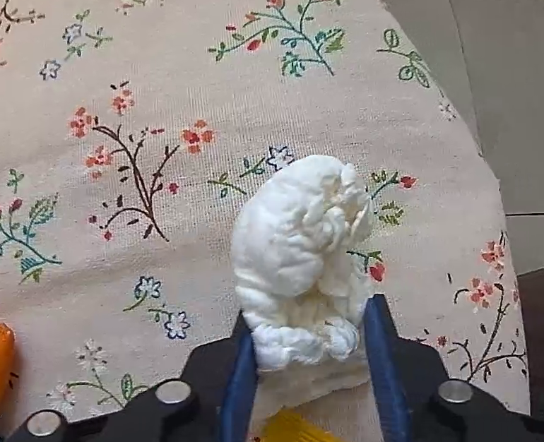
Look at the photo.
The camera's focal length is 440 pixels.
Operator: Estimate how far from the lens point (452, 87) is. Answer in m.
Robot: 0.439 m.
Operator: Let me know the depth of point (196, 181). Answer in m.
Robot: 0.144 m.
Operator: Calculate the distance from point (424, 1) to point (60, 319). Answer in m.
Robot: 0.514 m.
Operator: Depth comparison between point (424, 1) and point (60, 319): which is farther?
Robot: Point (424, 1).
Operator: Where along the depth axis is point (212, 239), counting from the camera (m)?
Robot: 0.141 m.
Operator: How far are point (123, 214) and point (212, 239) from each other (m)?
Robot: 0.032 m.
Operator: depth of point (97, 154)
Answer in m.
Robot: 0.145 m.
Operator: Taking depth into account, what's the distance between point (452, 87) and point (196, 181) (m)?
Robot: 0.395 m.
